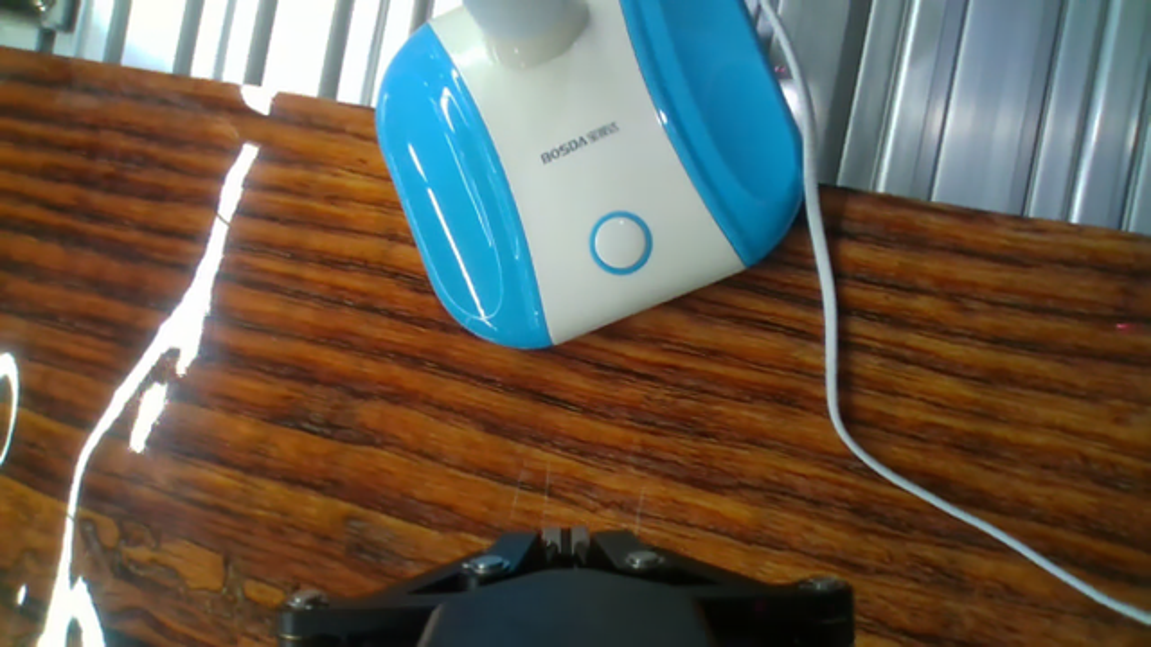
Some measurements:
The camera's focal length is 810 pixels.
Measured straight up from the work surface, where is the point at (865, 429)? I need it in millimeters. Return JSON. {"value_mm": 0}
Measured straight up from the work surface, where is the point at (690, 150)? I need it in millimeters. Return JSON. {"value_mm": 32}
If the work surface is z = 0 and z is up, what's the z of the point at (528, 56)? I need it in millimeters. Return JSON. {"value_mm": 44}
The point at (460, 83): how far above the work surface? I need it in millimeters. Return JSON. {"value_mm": 33}
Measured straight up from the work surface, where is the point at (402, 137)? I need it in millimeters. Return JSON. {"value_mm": 29}
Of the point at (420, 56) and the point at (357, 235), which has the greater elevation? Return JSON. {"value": "point at (420, 56)"}
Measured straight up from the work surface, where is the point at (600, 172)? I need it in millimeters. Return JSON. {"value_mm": 34}
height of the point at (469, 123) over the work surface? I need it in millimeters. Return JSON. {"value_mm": 34}
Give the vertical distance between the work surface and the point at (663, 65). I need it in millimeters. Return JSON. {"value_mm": 32}
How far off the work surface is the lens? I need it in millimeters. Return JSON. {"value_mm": 362}
